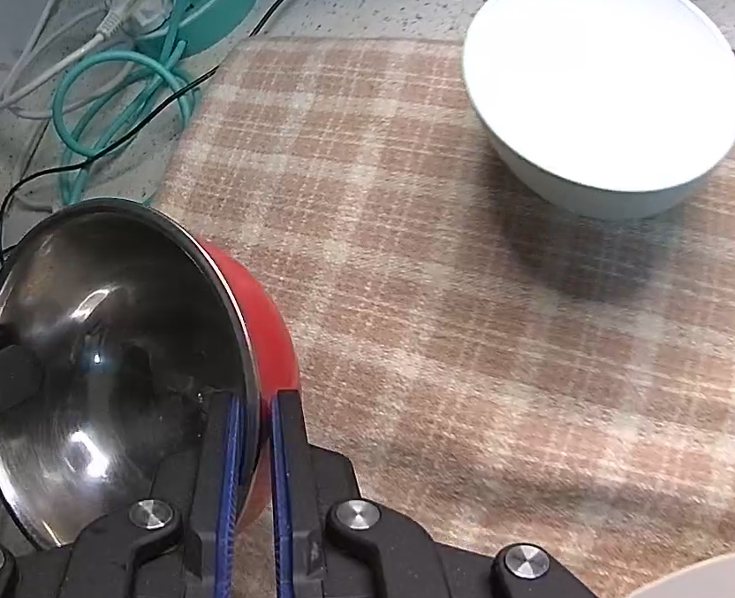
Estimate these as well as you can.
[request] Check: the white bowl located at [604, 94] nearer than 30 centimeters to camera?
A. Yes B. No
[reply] A
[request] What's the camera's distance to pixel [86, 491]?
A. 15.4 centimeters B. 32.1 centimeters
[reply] A
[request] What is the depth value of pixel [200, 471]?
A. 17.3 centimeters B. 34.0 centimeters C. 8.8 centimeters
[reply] C
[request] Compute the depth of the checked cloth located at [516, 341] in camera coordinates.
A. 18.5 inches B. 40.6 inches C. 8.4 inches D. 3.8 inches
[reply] C
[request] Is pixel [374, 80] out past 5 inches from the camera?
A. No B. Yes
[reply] B
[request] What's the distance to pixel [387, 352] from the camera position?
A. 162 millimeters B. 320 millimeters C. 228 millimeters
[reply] C
